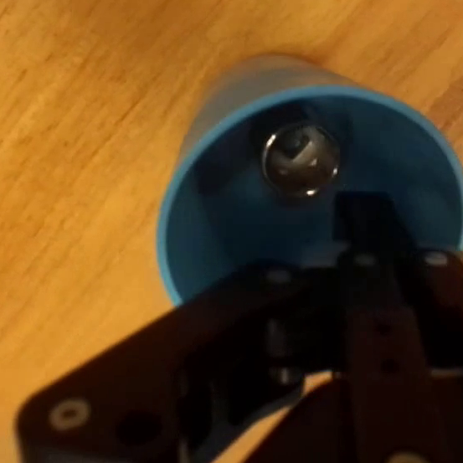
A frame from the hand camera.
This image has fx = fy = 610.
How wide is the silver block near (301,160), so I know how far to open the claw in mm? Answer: The span of the silver block near (301,160) from edge to edge is 27 millimetres.
